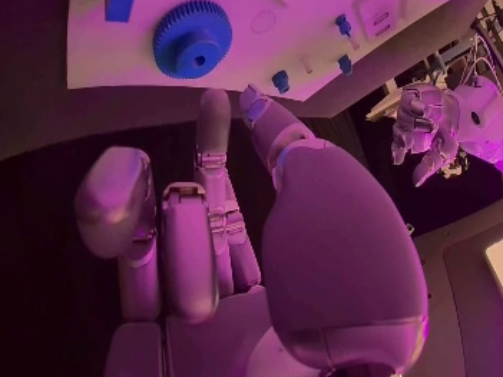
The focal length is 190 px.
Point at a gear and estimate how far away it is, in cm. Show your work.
Pixel: (192, 36)
Opposite edges: (192, 0), (192, 78)
Span in the image = 78 - 0 = 78 px
Physical span ≈ 4.5 cm
Depth = focal length × physical span / span in the image = 190 × 4.5 / 78 = 11.0 cm
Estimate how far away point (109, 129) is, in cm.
16.0
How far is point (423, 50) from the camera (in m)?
0.40
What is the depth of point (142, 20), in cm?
8.9
